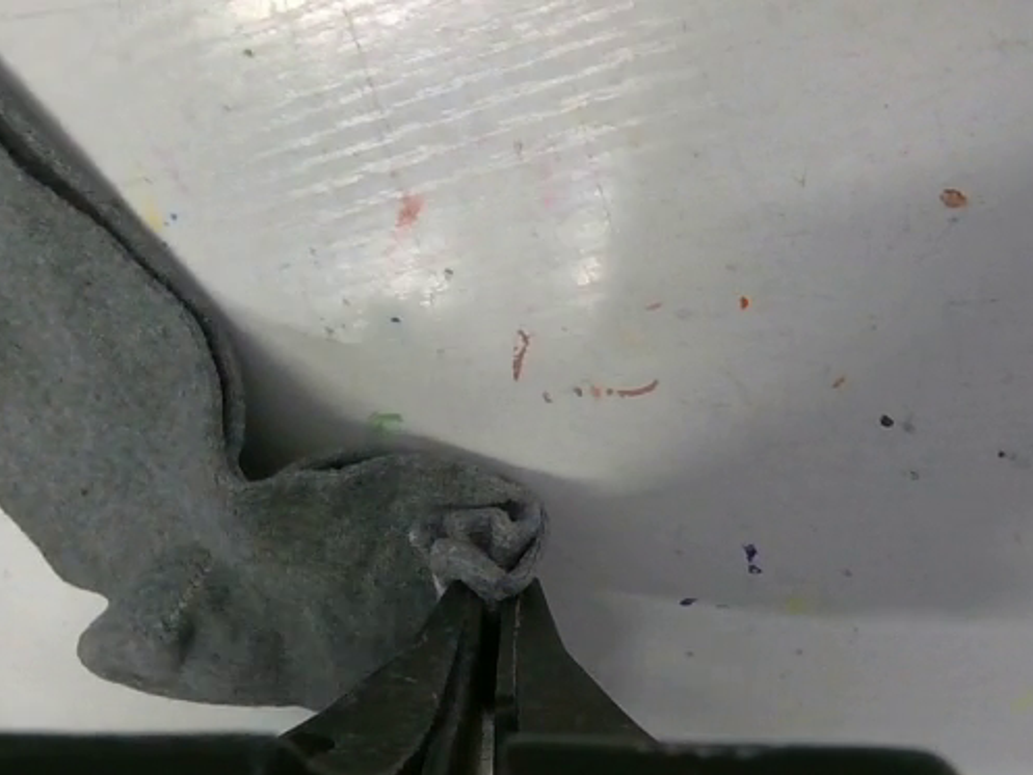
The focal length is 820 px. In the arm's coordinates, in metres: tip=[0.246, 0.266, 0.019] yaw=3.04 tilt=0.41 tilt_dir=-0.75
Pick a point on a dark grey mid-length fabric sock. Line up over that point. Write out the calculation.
Dark grey mid-length fabric sock: at (23, 321)
Spot straight below the gripper: (515, 566)
Error right in the picture: about -0.096 m
Error up in the picture: about 0.041 m
Picture right, in the arm's axes = (cos(yaw), sin(yaw)) = (cos(3.04), sin(3.04)) = (-0.995, 0.101)
Picture up, in the arm's axes = (-sin(yaw), cos(yaw)) = (-0.101, -0.995)
Move = error right * picture right + error up * picture up = -0.096 * (-0.995, 0.101) + 0.041 * (-0.101, -0.995) = (0.091, -0.050) m
New position = tip + move = (0.246, 0.266) + (0.091, -0.050) = (0.337, 0.216) m
Length of the move = sqrt(0.091^2 + (-0.050)^2) = 0.104 m
Lined up before the move (within 0.02 m)? 0.104 >= 0.02, so no
